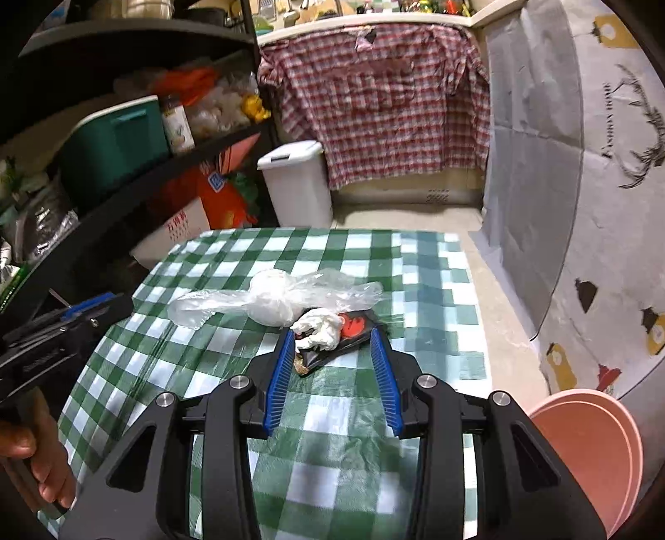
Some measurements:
### In this picture, how far from the camera is the tissue wad seen at [317, 327]? Report lengths in cm. Answer in JSON.
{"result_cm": 20.4}

### Which has the larger depth value, the spot at [288, 209] or the black wrapper seen at [355, 327]? Answer in JSON.
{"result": "spot at [288, 209]"}

### At what distance from the camera does the plastic bag seen at [274, 297] appear? Report lengths in cm. Answer in JSON.
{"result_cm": 21.1}

### How far are the spot at [482, 183] and the plastic bag seen at [274, 297] from each other? Report lengths in cm. Answer in JSON.
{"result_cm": 103.3}

### Estimate the camera's range to the spot at [409, 455]. Report lengths in cm. Answer in JSON.
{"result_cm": 13.4}

### Given the spot at [254, 74] and the spot at [482, 183], return the one closer to the camera. Answer in JSON.
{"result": "spot at [254, 74]"}

### Which is the more distant of the spot at [160, 207] and the spot at [486, 180]? Answer in JSON.
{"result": "spot at [486, 180]"}

### What is the depth value of the spot at [286, 224]? Report lengths in cm. Answer in JSON.
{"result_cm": 90.7}

